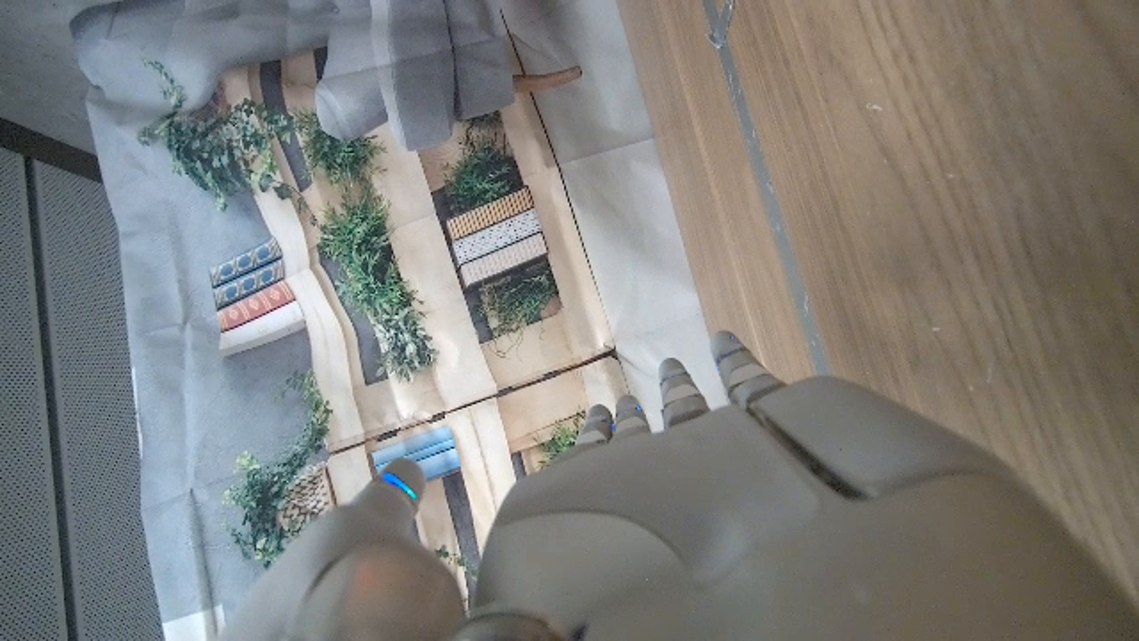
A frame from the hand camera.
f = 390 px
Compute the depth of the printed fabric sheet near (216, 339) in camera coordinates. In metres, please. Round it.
0.61 m

